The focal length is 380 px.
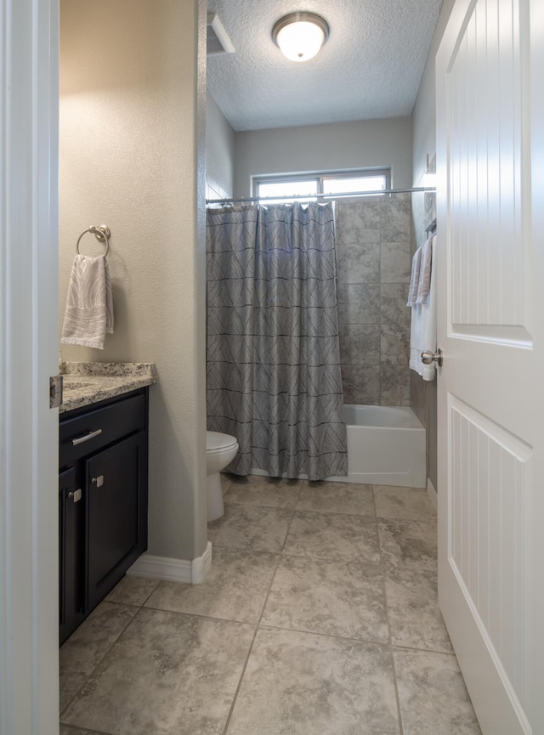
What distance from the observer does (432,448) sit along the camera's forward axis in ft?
7.70

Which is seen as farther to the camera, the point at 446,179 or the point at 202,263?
the point at 202,263

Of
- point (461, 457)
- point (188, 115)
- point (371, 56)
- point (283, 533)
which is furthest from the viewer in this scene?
point (371, 56)

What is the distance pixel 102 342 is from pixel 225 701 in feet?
4.02

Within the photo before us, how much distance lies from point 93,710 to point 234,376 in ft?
6.18

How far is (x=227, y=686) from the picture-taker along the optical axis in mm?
1072

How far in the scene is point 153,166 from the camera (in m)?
1.51

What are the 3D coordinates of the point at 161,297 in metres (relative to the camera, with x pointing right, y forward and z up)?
(-0.44, 1.53, 0.28)

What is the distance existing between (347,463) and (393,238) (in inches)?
72.4

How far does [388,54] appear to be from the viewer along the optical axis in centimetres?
246

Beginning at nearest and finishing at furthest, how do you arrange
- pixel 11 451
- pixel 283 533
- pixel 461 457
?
pixel 11 451
pixel 461 457
pixel 283 533

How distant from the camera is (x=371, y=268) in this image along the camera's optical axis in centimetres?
316

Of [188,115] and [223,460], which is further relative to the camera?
[223,460]

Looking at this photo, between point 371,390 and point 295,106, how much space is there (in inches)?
93.1

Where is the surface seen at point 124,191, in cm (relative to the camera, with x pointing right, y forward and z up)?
(-59, 154, 71)

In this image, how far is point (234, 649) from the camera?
1204 mm

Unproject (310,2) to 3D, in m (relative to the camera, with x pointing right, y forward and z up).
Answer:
(0.21, 2.09, 1.99)

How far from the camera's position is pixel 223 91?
2.87m

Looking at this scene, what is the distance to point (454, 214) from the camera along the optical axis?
119 centimetres

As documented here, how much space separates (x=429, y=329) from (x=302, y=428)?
1039 mm

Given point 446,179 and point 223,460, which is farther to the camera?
point 223,460

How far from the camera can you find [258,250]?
2602mm

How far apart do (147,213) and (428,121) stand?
2.01m
